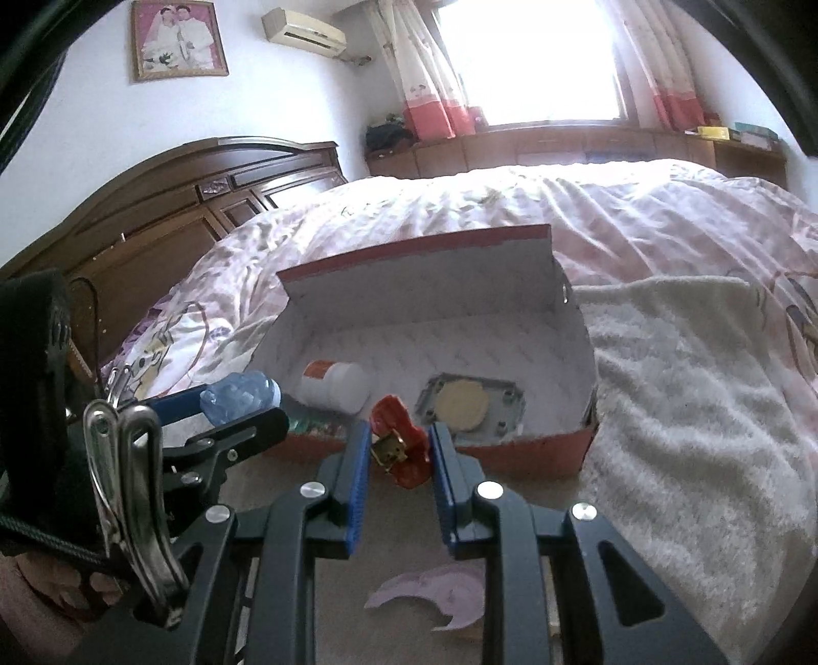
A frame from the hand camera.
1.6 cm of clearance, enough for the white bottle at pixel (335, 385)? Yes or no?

no

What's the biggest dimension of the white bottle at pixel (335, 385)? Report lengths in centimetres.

5.8

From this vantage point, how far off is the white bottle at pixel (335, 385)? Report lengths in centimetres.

23.3

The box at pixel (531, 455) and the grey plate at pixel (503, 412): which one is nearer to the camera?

box

